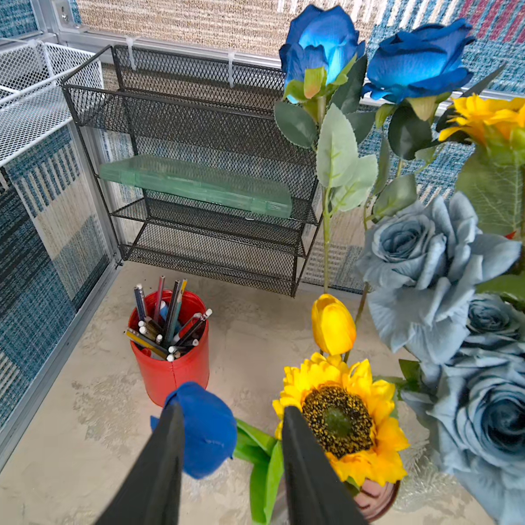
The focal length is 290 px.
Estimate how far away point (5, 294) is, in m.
0.43
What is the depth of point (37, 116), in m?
0.33
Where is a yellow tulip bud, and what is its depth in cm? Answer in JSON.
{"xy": [333, 323], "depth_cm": 22.4}
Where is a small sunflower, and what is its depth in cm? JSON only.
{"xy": [340, 417], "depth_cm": 21.5}
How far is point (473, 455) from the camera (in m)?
0.17
